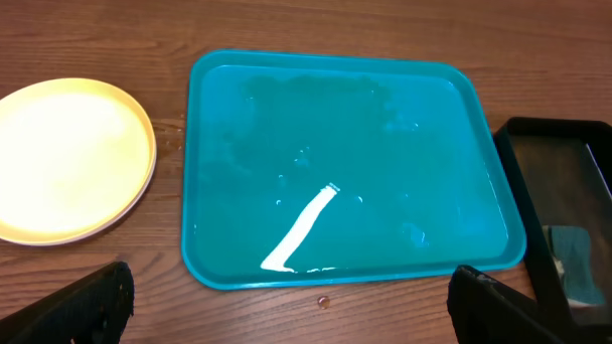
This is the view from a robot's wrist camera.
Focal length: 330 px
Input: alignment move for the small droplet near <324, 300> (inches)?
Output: Right by 1.4 inches, then down by 8.3 inches
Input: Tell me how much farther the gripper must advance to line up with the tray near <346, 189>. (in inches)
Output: 10.8 inches
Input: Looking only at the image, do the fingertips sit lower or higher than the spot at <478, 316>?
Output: Higher
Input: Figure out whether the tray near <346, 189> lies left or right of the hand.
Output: Right
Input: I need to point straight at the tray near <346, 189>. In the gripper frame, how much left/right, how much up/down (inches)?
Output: Right by 2.6 inches, then down by 5.2 inches
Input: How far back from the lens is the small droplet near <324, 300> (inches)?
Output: 13.7 inches
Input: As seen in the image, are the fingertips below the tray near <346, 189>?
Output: Yes
